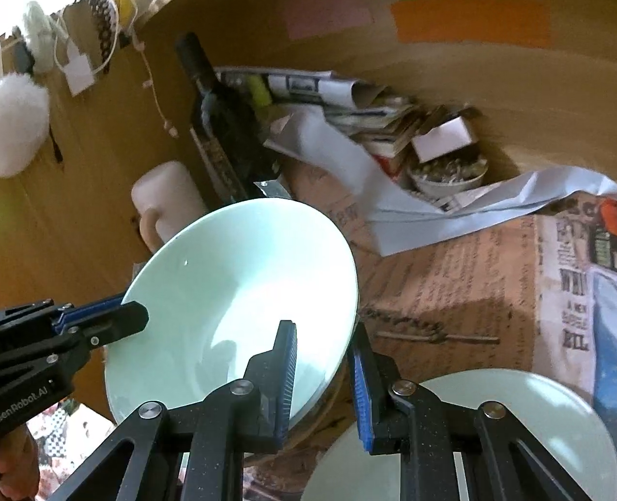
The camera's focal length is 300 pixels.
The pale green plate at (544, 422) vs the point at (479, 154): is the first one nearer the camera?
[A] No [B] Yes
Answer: B
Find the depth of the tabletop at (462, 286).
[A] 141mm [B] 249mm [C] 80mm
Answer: B
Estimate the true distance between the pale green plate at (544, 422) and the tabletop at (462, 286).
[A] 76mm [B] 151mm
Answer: B
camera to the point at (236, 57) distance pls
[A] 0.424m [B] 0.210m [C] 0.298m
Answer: A
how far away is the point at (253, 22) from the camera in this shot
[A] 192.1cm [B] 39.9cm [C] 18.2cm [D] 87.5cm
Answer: B
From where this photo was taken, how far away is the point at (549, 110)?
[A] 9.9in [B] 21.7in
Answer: A
